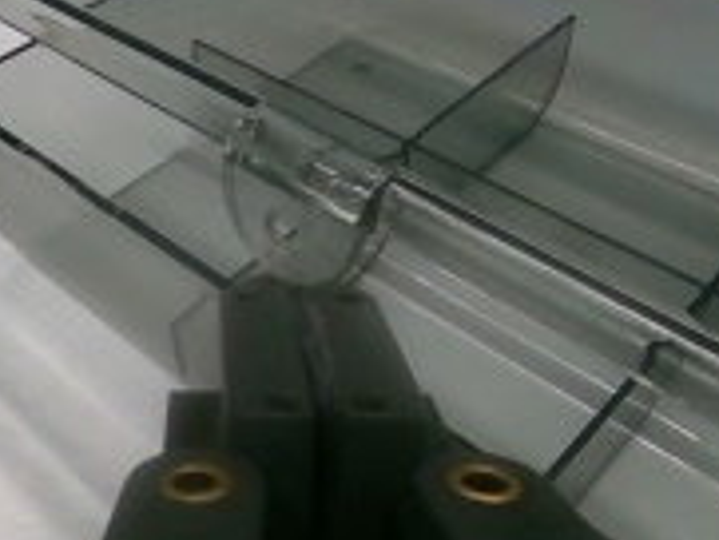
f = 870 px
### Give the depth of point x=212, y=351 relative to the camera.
12.0 cm

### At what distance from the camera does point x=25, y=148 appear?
13.6 cm

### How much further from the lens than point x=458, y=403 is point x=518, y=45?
5.9 cm

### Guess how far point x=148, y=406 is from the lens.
15.5 cm

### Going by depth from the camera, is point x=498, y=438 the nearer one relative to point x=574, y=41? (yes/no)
yes

